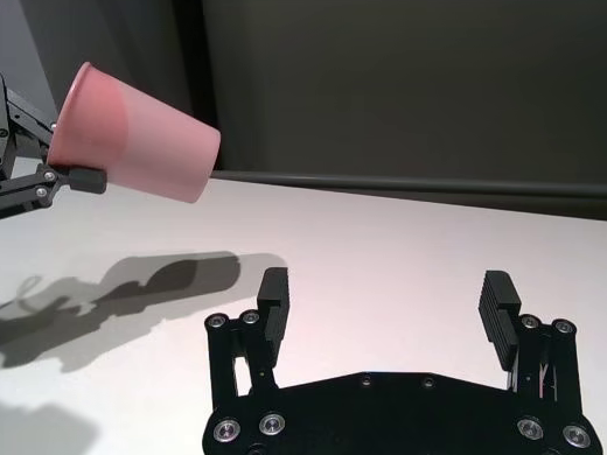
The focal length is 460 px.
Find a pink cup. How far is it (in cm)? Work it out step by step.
Pixel: (154, 149)
Edge pixels: (121, 184), (151, 97)
Apparent size = √((151 - 121)² + (184 - 97)²) = 92 px
Physical size ≈ 5.5 cm
Distance from the camera = focal length · physical size / apparent size = 460 · 5.5 / 92 = 27.5 cm
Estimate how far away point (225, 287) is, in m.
0.350
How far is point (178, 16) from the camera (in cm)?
88.7
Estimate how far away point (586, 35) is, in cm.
79.3
